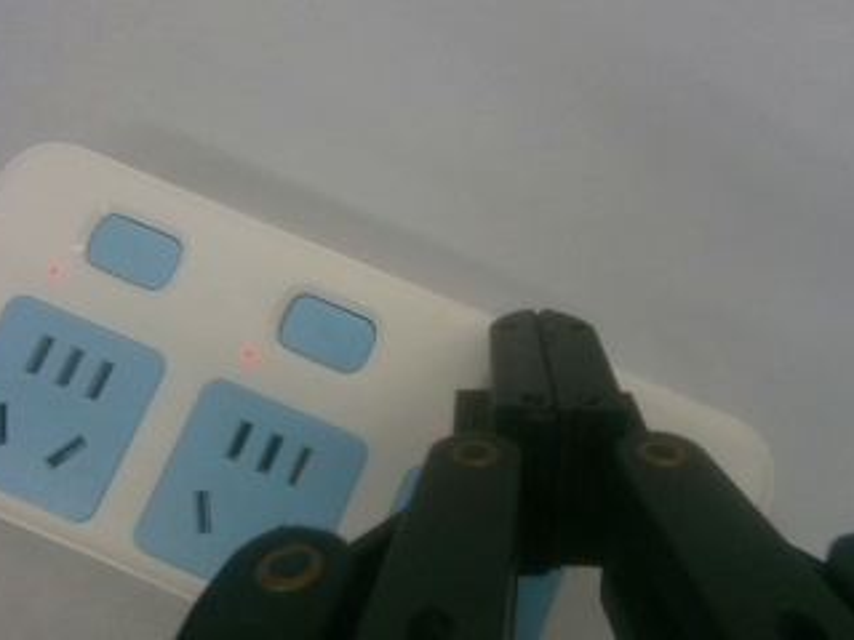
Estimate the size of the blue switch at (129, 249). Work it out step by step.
True size ≈ 1.8 cm
Edge pixels: (95, 234), (175, 270)
Size in the image = √((175 - 95)² + (270 - 234)²) = 88 px
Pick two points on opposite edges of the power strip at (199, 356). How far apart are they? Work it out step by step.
True size ≈ 6.9 cm
Edge pixels: (113, 563), (257, 221)
Size in the image = √((257 - 113)² + (563 - 221)²) = 371 px
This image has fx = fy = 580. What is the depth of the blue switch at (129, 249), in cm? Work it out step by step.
Distance from the camera = focal length × true size / size in the image = 580 × 1.8 / 88 = 11.9 cm
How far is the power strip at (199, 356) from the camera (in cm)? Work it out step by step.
Distance from the camera = focal length × true size / size in the image = 580 × 6.9 / 371 = 10.8 cm
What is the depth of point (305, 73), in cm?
14.9
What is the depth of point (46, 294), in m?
0.112
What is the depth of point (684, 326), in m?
0.143
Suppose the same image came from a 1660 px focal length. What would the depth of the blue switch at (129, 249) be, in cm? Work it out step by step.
Distance from the camera = focal length × true size / size in the image = 1660 × 1.8 / 88 = 34.0 cm
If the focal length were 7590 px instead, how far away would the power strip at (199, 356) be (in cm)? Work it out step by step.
Distance from the camera = focal length × true size / size in the image = 7590 × 6.9 / 371 = 141.2 cm
